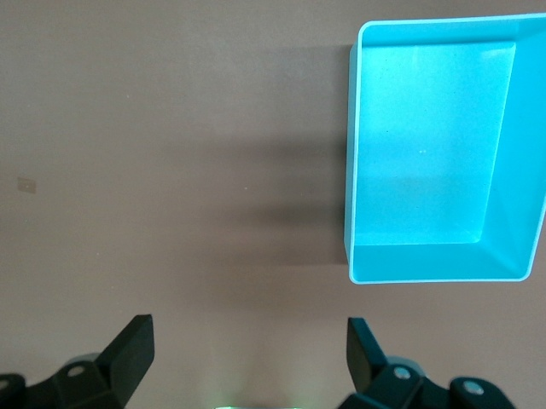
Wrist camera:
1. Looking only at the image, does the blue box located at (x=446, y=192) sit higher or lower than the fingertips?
The blue box located at (x=446, y=192) is higher in the image.
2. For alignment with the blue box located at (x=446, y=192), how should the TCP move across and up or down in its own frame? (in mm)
Shift 277 mm to the right and 41 mm up.
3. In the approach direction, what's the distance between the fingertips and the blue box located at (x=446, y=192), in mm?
Roughly 345 mm.
